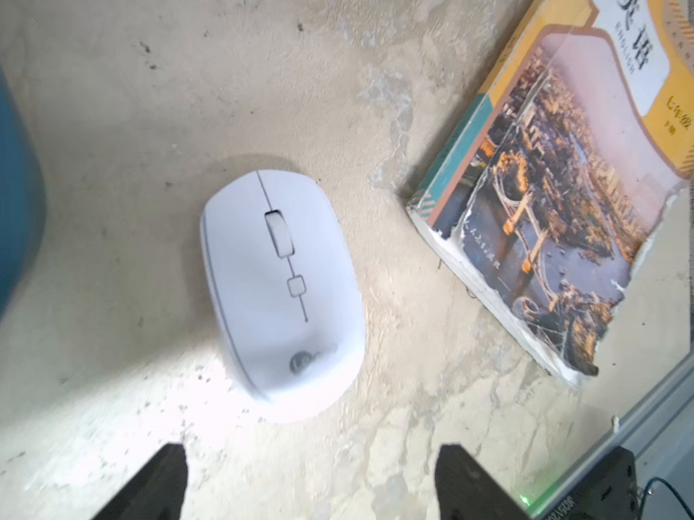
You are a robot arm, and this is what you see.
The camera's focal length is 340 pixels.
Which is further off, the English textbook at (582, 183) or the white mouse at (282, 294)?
The English textbook.

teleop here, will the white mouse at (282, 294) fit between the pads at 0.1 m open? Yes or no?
Yes.

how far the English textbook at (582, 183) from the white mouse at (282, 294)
8.2 in.

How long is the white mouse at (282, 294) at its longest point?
3.6 in.

